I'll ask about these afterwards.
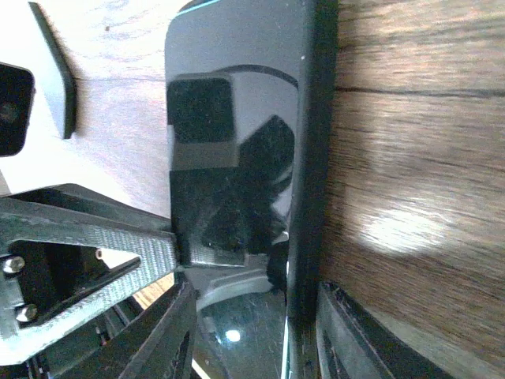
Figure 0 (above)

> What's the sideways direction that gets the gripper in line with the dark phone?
Left
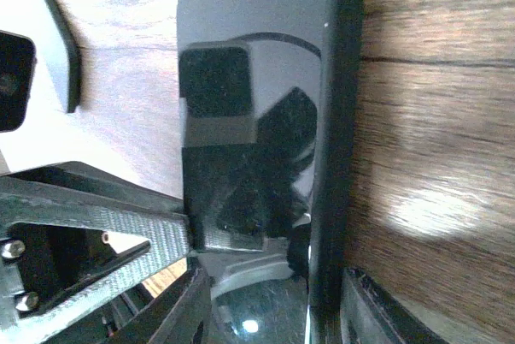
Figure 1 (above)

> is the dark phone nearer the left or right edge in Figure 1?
Left
